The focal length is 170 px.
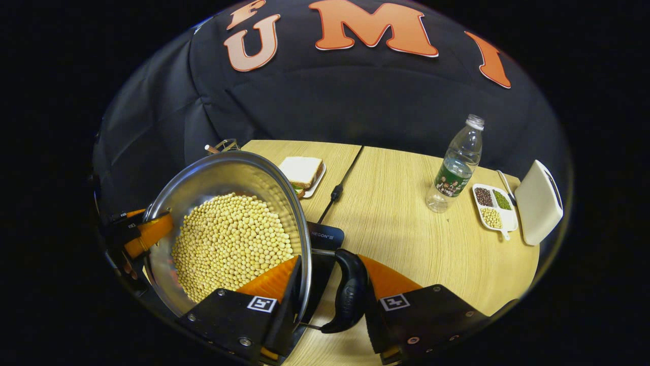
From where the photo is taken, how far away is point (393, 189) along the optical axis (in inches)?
14.65

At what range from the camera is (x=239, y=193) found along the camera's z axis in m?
0.219

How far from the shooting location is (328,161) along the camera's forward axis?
47.4 cm

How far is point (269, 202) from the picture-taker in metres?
0.200

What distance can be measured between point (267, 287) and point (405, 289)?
8.6cm

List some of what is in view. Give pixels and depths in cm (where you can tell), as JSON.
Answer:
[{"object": "pot", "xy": [218, 173], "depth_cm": 19.9}, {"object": "cooktop", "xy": [325, 239]}, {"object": "clear plastic bottle", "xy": [454, 168]}, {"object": "white plate", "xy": [313, 187], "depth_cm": 38.3}, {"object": "white box", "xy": [541, 200]}]

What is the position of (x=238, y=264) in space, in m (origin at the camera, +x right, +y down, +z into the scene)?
(-0.104, 0.103, 0.152)

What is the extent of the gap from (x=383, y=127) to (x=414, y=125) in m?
0.105

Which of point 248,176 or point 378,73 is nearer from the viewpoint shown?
point 248,176

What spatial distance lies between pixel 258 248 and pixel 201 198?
0.472 feet

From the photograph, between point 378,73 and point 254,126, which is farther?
point 254,126

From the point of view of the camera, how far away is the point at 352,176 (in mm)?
418

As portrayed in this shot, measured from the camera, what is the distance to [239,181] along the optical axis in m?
0.208

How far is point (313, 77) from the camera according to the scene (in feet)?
1.354

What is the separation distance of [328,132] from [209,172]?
0.472m

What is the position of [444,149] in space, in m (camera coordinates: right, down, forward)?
(0.421, -0.154, 0.459)

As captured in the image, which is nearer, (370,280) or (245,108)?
(370,280)

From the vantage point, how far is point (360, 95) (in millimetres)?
426
